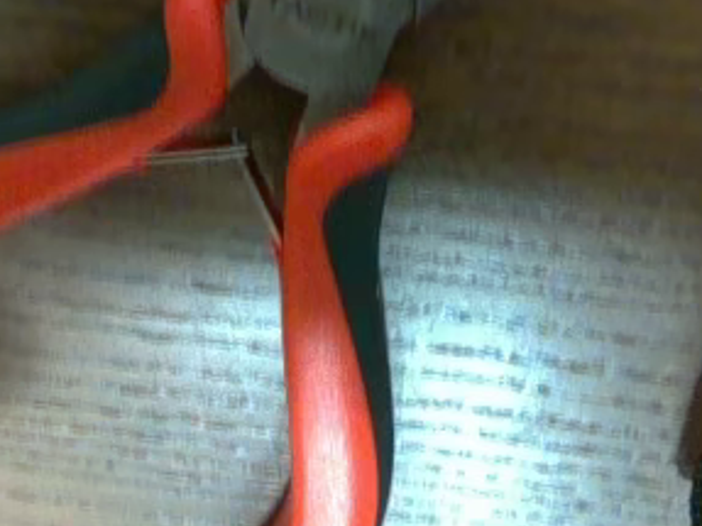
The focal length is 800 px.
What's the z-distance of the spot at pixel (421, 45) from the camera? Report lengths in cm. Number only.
8.0
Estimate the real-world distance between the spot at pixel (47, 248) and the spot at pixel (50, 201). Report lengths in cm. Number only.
1.7
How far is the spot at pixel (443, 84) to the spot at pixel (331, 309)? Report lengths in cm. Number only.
2.6
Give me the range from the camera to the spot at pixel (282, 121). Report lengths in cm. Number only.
8.3
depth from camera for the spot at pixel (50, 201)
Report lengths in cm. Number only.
7.8
